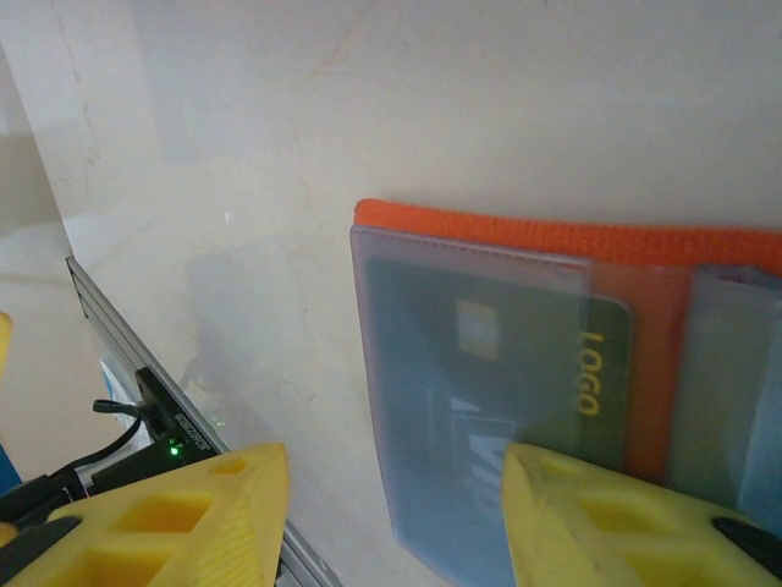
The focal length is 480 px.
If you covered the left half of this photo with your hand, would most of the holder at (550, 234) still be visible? yes
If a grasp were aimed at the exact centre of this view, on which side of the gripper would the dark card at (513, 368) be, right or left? right
